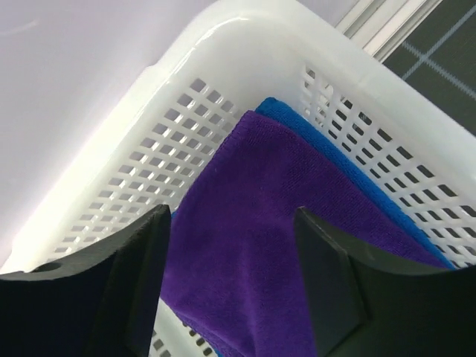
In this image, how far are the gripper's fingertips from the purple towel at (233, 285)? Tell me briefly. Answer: Around 2.7 in to the purple towel.
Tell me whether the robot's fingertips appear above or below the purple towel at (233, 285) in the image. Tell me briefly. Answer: In the image, the robot's fingertips are above the purple towel at (233, 285).
